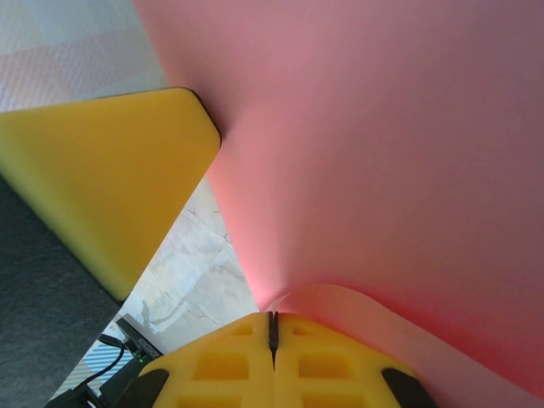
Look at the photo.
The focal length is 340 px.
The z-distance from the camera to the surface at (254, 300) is 117mm.
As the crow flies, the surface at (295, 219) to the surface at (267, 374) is 32mm.
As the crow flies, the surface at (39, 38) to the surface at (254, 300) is 124mm.
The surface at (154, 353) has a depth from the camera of 384mm.
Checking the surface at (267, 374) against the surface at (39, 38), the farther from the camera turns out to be the surface at (39, 38).
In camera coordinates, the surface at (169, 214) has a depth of 63mm.
